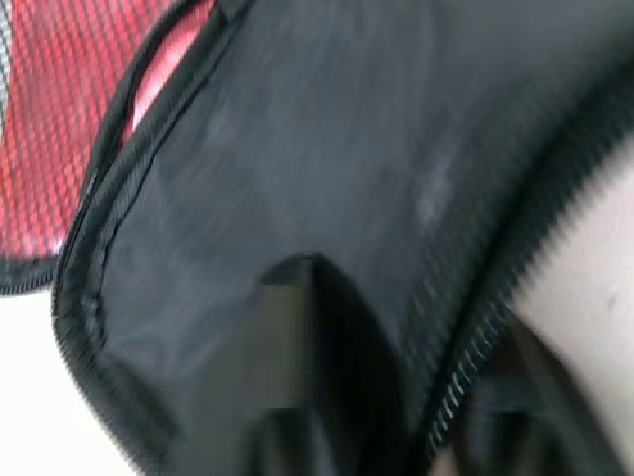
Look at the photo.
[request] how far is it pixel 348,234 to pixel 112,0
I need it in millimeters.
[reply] 110 millimeters
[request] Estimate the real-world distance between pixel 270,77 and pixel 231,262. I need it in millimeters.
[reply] 47 millimeters
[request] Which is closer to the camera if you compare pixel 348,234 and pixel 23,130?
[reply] pixel 348,234
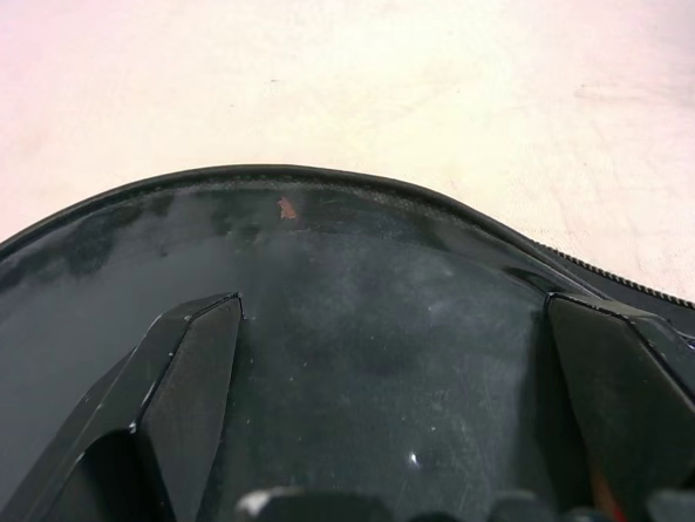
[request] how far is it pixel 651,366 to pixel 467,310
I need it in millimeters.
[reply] 43 millimeters
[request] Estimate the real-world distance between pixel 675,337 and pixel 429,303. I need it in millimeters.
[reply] 49 millimeters
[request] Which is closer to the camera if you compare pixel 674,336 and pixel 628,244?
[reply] pixel 674,336
